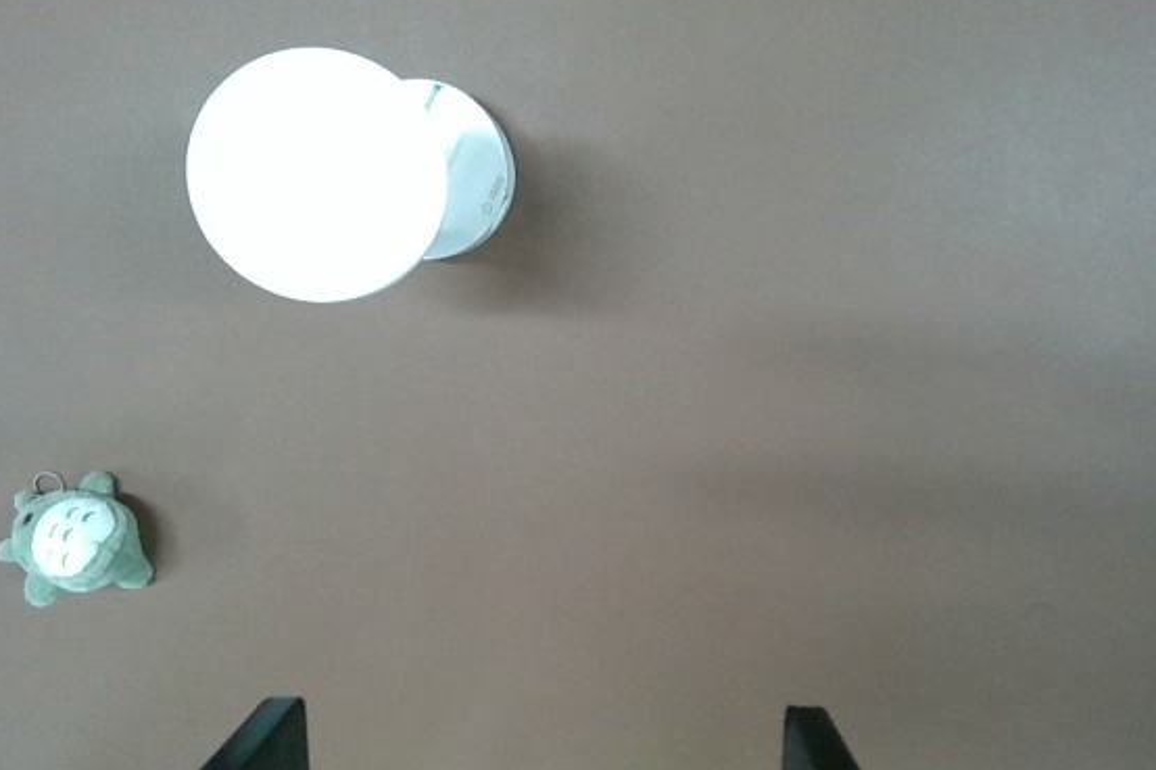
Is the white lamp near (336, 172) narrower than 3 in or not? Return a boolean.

false

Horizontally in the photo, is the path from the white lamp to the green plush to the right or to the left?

left

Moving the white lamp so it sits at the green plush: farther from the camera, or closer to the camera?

farther

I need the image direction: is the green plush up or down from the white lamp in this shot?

down

